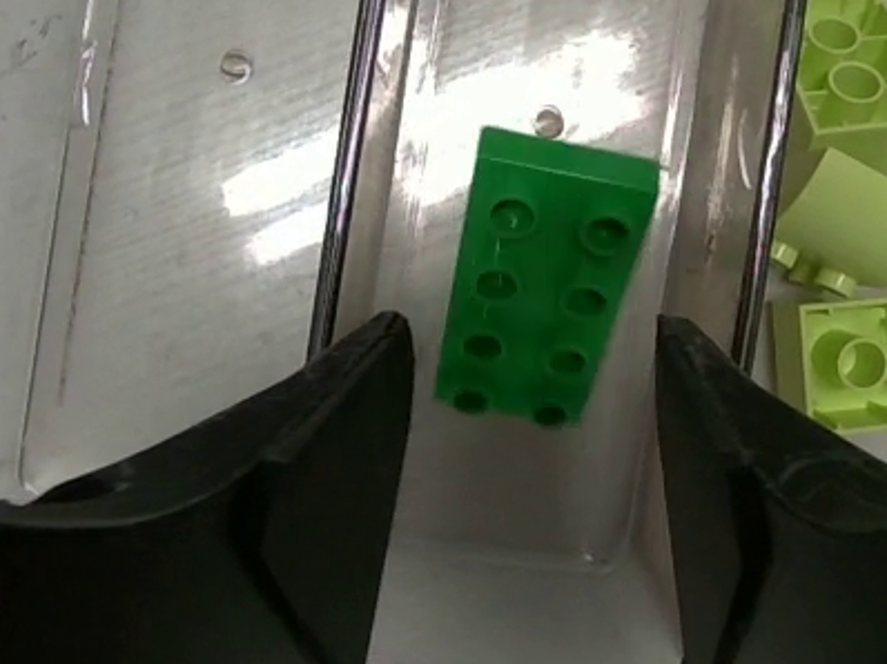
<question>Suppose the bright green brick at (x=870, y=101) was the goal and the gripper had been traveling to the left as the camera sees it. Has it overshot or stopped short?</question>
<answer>overshot</answer>
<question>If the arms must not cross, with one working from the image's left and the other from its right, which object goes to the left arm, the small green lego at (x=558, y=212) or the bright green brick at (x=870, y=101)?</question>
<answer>the small green lego</answer>
